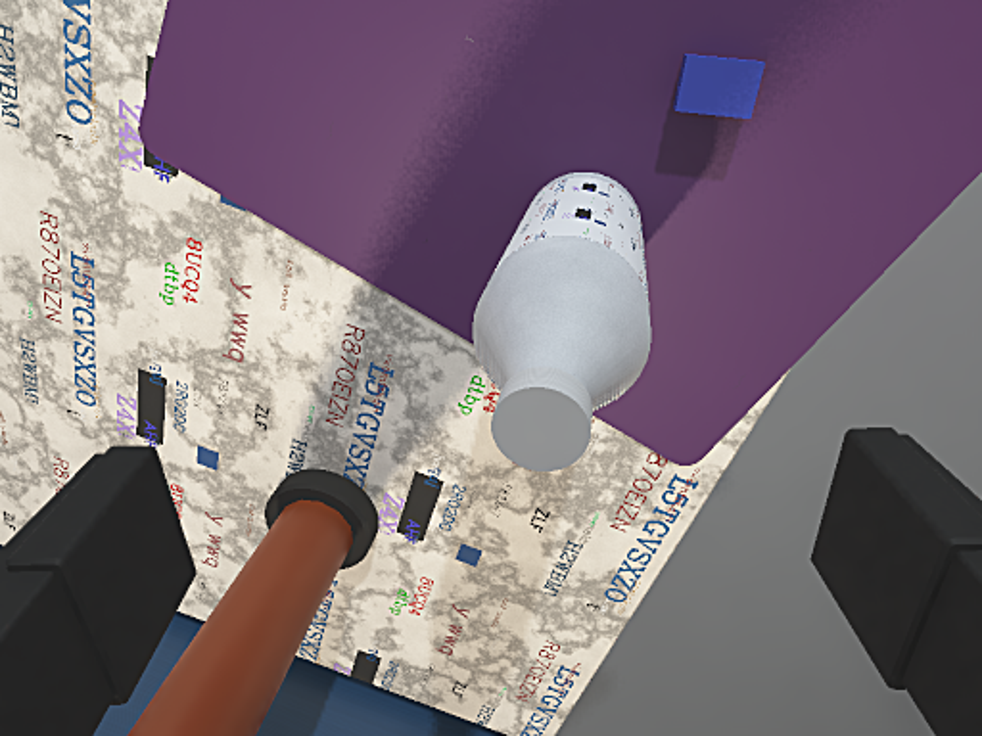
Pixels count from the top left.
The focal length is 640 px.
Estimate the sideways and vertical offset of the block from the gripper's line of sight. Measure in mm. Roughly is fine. right by 112, then up by 42
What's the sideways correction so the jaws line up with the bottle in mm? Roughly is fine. right by 24
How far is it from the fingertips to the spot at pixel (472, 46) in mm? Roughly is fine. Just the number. 314
